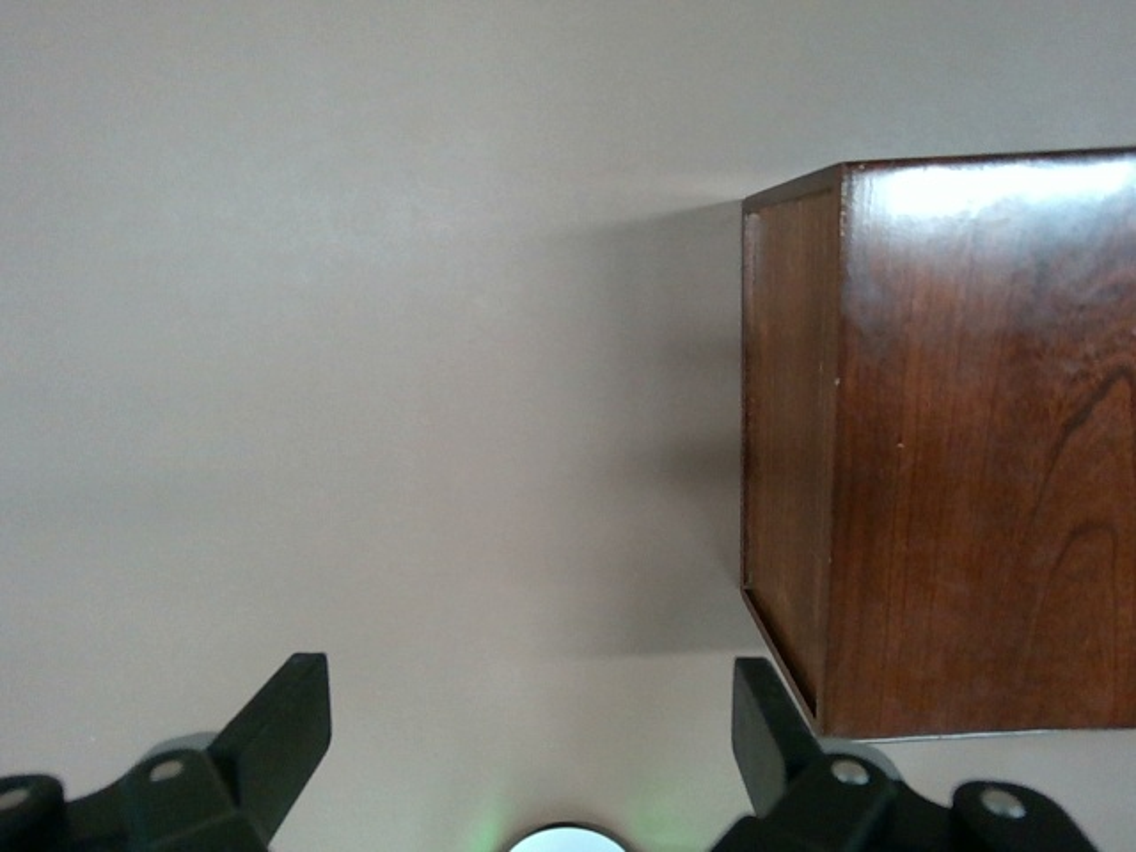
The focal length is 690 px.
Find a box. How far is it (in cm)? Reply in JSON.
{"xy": [959, 446], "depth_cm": 38.4}
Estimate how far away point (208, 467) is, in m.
0.607
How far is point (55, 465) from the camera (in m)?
0.605
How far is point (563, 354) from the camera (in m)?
0.584
